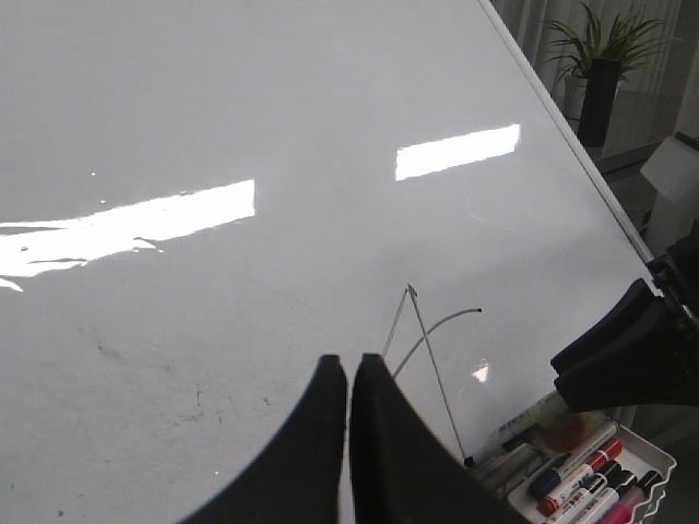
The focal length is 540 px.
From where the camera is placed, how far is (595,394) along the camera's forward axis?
0.966ft

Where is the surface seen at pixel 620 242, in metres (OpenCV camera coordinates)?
(0.281, 0.003, 0.563)

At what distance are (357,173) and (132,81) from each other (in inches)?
6.60

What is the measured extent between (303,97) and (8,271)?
238mm

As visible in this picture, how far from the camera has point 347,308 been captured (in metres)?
0.355

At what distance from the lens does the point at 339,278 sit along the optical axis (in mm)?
362

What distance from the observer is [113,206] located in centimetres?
30.5

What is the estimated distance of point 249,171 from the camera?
36.3 cm

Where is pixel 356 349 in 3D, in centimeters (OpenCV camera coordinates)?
(0.4, 7.0, 34.5)

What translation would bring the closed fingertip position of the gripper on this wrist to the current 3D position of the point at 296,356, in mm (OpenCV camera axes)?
(-32, 36, 205)

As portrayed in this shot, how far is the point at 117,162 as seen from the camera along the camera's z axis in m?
0.317

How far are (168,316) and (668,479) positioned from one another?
55.6 centimetres

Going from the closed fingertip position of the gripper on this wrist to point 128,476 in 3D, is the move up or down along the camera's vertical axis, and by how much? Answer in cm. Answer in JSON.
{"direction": "down", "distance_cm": 7.7}

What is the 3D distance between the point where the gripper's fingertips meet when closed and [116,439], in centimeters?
18.9

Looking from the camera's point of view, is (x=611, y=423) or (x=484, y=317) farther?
(x=611, y=423)

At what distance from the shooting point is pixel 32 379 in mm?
250

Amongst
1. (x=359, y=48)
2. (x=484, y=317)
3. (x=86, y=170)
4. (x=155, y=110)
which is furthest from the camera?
(x=359, y=48)

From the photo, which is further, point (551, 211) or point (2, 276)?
point (551, 211)

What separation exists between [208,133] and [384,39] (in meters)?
0.227

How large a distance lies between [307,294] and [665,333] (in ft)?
0.652

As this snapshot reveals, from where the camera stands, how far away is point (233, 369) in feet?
0.979

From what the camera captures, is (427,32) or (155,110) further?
(427,32)

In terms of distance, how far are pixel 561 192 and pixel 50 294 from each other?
0.464 m

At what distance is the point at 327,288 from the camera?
1.161ft

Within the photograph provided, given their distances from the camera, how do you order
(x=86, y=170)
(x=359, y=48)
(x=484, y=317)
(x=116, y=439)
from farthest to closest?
(x=359, y=48)
(x=484, y=317)
(x=86, y=170)
(x=116, y=439)

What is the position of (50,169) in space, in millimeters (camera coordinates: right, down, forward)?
(-163, -38, 296)

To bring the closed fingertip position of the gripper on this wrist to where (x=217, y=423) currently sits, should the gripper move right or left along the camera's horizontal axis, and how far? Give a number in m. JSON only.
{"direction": "left", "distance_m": 0.069}
